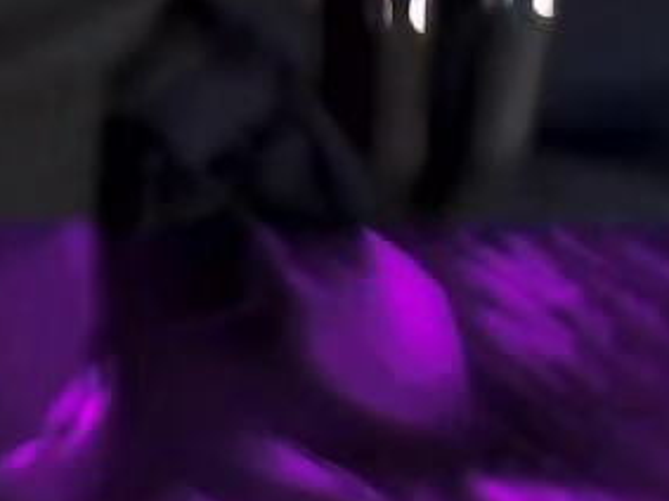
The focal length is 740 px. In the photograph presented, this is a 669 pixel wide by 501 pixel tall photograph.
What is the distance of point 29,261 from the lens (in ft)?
0.248

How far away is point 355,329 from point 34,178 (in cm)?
4.4

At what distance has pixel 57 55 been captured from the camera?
6.2cm

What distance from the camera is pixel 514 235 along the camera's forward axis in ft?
0.365

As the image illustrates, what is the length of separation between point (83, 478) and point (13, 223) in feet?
0.103

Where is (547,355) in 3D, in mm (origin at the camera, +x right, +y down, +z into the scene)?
(29, 14, 105)

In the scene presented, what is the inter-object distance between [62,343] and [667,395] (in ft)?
0.263

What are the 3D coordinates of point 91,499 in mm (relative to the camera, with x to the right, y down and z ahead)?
(-27, 28, 85)

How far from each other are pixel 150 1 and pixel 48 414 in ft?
0.160

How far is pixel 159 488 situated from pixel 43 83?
0.048 metres

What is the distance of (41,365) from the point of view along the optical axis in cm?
8.2

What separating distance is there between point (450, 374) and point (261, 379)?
2.5 cm

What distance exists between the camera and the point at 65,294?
0.079 m

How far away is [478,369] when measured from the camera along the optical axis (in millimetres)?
103

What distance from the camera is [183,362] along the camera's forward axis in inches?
3.68

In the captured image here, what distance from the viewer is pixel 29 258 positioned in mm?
76

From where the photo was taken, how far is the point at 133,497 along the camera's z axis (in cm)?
8.6

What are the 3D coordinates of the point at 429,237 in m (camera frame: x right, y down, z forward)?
(0.013, -0.002, 0.106)
